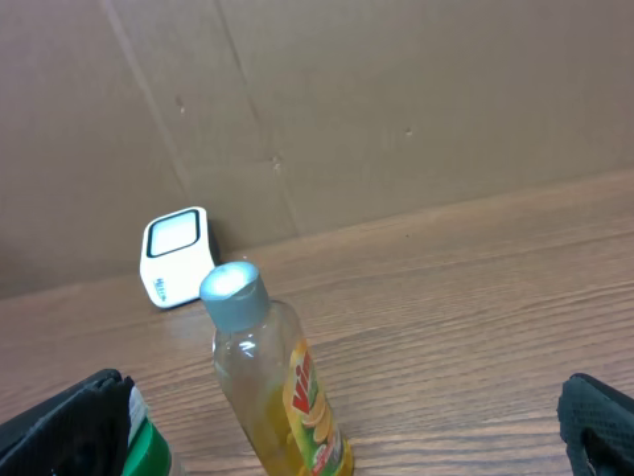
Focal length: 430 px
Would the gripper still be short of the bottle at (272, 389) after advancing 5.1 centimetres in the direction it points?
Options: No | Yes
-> Yes
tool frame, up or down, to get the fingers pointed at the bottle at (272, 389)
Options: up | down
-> down
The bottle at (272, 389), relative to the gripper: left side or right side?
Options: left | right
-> left
